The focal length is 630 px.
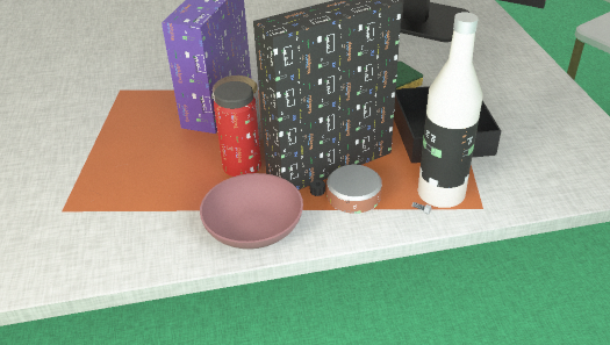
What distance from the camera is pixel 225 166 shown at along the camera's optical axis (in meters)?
1.026

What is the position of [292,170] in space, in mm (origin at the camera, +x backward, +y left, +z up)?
(-976, 19, 4)

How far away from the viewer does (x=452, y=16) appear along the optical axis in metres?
1.453

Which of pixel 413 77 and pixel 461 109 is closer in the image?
pixel 461 109

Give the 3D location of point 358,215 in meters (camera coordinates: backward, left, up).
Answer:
(-0.959, -0.082, -0.066)

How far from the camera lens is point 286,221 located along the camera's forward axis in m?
0.942

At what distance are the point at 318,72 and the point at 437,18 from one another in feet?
2.177

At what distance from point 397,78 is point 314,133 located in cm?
33.5

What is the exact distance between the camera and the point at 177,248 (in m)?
0.920

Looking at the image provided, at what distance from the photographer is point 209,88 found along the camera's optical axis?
1074 mm

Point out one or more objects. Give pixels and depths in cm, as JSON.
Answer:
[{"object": "box", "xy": [328, 85], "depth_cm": 91.6}, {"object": "bowl", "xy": [251, 210], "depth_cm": 96.9}]

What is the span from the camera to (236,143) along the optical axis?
98.4 cm

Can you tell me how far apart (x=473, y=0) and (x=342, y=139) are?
29.83 inches

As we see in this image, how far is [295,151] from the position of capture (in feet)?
3.141

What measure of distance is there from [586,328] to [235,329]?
0.880 metres

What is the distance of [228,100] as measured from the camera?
0.940m
